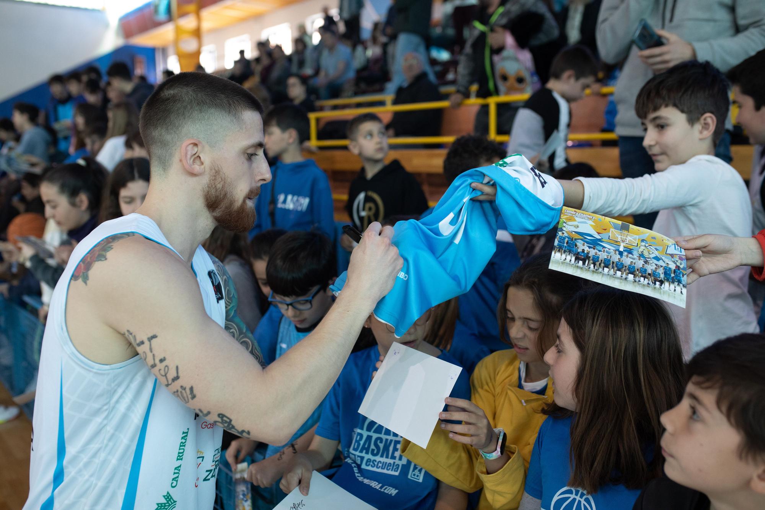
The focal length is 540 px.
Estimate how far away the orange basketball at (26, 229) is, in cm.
468.8
